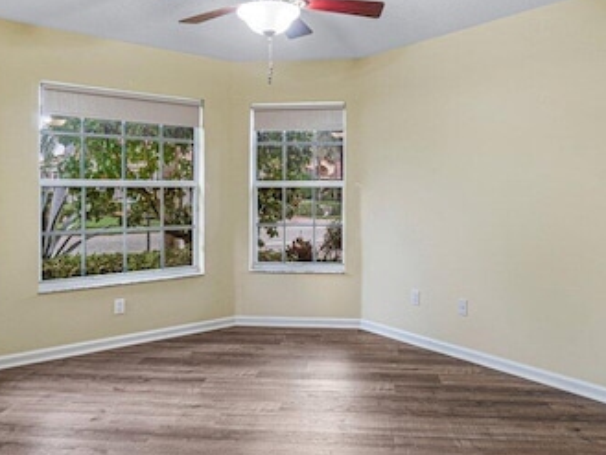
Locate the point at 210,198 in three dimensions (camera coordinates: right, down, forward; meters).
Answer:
(-0.82, -0.28, 4.83)

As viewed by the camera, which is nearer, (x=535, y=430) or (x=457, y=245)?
(x=535, y=430)

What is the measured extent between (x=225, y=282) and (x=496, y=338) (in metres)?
2.44

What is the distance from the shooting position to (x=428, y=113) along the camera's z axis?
4.18 m

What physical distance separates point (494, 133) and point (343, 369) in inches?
79.3

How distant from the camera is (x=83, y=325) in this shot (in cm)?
429

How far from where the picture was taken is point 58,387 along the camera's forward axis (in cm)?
359

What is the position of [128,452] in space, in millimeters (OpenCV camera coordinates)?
(-844, 1086, 2710)

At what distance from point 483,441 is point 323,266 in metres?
2.47

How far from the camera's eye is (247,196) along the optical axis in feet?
16.3

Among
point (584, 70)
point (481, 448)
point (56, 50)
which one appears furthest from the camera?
point (56, 50)

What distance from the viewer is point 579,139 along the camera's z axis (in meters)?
3.22

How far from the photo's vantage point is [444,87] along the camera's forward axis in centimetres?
404

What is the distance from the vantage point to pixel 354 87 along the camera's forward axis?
4739mm

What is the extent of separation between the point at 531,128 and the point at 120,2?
282 cm

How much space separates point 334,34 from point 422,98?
0.89m

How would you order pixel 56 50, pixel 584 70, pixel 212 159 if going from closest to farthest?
pixel 584 70 → pixel 56 50 → pixel 212 159

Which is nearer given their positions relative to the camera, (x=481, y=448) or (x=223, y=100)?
(x=481, y=448)

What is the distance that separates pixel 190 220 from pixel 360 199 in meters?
1.55

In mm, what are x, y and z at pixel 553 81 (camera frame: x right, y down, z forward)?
(1650, -960, 3328)

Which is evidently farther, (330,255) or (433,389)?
(330,255)

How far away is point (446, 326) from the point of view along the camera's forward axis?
417cm

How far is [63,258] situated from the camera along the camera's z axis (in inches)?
169
